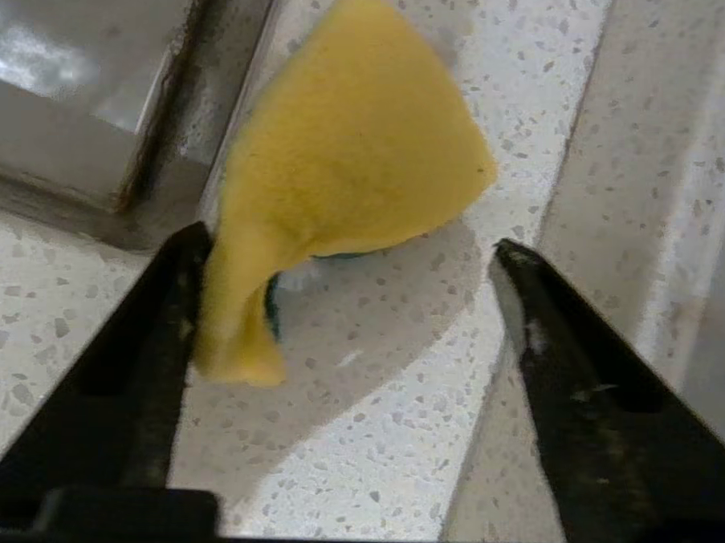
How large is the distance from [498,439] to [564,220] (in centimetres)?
6.8

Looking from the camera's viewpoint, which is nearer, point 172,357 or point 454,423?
point 172,357

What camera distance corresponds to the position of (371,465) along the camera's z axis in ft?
0.48

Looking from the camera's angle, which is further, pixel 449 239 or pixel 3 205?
pixel 449 239

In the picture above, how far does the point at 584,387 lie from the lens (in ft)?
0.27

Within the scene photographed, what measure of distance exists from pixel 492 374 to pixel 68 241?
0.407ft

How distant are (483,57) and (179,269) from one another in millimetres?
113

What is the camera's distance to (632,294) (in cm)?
13.8

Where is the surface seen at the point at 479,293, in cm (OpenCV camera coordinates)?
(3.5, 0.6, 15.9)

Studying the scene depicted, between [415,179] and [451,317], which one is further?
[451,317]

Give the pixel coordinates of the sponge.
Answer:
[344,166]

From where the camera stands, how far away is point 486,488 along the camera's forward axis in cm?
15.3

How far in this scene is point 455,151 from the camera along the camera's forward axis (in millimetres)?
121

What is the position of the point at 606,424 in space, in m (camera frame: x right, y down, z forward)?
(0.034, 0.022, 0.077)

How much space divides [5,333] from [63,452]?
0.06 m

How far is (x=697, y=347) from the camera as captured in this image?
138 millimetres

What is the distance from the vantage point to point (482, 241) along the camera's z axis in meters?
0.16

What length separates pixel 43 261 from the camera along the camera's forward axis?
10.5 cm
